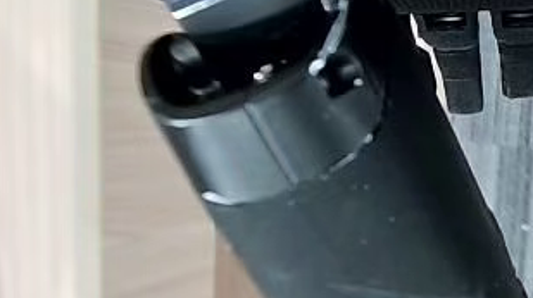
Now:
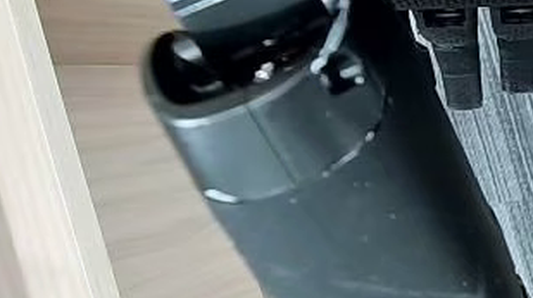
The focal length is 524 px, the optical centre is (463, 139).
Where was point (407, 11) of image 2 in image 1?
on the gripper
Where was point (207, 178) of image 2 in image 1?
on the gripper
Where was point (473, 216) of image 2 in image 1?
on the gripper
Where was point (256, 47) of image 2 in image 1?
on the gripper
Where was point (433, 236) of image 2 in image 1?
on the gripper
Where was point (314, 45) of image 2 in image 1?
on the gripper
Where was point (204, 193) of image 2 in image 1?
on the gripper
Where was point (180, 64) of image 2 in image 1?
on the gripper
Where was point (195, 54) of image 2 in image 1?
on the gripper
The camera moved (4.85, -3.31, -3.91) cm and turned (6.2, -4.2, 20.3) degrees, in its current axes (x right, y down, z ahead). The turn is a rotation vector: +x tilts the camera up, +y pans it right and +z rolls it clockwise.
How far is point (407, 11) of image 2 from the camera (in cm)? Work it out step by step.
Same point in image 1: it moves with the camera, so can't triangulate
Depth ≈ 8.8 cm
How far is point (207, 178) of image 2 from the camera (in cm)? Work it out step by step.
Same point in image 1: it moves with the camera, so can't triangulate
Depth ≈ 6.5 cm
